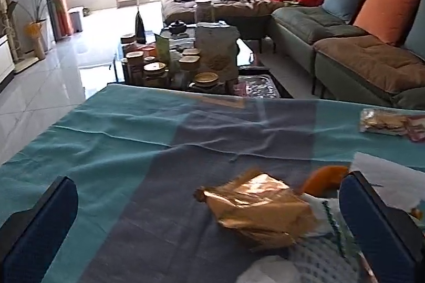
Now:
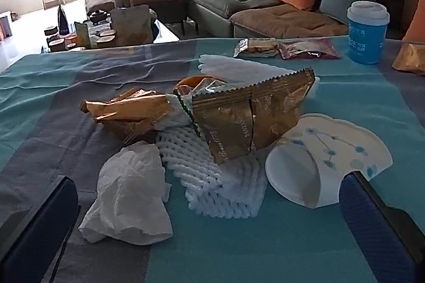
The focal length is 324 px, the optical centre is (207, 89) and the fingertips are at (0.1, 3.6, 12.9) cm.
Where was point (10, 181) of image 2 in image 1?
[103, 282]
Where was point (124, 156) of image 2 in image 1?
out of view
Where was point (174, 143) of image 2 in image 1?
[315, 266]
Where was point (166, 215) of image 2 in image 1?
out of view
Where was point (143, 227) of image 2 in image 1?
out of view
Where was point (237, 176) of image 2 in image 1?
out of view
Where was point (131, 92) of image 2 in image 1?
[250, 172]
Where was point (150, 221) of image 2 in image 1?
out of view
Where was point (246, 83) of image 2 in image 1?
[408, 202]
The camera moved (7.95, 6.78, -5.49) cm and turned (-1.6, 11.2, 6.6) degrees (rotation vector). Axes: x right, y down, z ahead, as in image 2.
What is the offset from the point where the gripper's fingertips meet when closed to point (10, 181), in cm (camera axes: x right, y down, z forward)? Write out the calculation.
Match in image 1: (103, 282)
Lens distortion: too large to triangulate
Estimated depth ≈ 24.6 cm
Right of the camera ≈ -18.0 cm
Down from the camera ≈ 8.4 cm
Offset = (right, down, depth) - fingertips = (-18.0, 8.4, 24.6) - (0.1, 3.6, 12.9) = (-18.1, 4.8, 11.7) cm
If I closed now, would that point be between the fingertips? no
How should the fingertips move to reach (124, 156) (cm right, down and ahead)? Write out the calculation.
Match in image 1: out of view, so can't triangulate
Estimated depth ≈ 24.4 cm
Right of the camera ≈ -6.6 cm
Down from the camera ≈ 5.2 cm
Offset = (right, down, depth) - fingertips = (-6.6, 5.2, 24.4) - (0.1, 3.6, 12.9) = (-6.7, 1.6, 11.5) cm
If I closed now, would that point be between the fingertips? no
